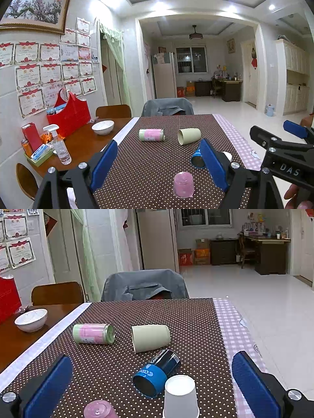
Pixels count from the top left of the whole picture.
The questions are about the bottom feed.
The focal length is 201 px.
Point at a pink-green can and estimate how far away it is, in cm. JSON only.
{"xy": [93, 334], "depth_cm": 60.6}
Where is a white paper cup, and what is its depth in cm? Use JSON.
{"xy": [180, 404], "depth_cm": 30.8}
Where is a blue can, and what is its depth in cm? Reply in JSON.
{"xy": [156, 373], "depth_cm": 39.6}
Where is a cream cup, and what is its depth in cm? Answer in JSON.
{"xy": [150, 338], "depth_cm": 54.8}
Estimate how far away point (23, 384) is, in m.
0.446
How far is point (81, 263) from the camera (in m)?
2.525
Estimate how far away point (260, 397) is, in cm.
7.8
